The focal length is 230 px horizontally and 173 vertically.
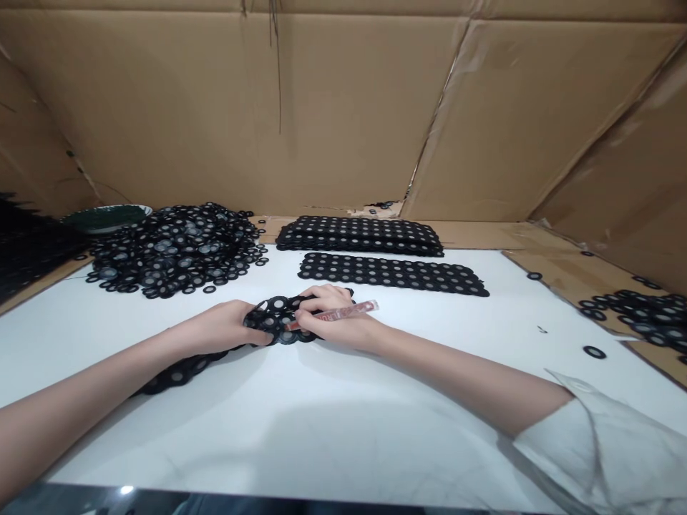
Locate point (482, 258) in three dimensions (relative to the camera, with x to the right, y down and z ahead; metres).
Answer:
(0.270, 0.003, 0.490)

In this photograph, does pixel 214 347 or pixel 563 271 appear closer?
pixel 214 347

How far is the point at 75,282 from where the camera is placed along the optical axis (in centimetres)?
31.2

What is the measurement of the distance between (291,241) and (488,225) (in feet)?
1.709

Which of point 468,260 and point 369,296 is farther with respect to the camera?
point 468,260

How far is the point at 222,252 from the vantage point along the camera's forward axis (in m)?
0.384

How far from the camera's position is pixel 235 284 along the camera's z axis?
348 millimetres

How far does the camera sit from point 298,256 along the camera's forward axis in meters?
0.436

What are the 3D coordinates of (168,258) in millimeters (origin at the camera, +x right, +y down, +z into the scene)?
(-283, 3, 332)

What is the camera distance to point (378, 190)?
0.698 meters

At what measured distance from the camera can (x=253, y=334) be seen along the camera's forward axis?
0.224 meters

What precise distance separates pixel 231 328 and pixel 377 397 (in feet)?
0.545

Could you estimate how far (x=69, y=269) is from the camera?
0.333 m

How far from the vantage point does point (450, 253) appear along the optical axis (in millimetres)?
502

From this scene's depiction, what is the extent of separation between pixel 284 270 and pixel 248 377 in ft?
0.718

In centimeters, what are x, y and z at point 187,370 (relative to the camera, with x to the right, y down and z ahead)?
(-15.5, 15.0, 20.5)

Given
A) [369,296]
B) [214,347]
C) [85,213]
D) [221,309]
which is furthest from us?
[85,213]

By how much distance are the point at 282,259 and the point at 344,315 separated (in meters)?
0.234

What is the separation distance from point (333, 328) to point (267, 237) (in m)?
0.336

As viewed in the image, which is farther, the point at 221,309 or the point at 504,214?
the point at 504,214

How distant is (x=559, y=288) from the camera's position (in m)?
0.419

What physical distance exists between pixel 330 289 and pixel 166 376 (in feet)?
0.680

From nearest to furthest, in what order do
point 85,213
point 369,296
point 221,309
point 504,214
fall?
1. point 221,309
2. point 369,296
3. point 85,213
4. point 504,214
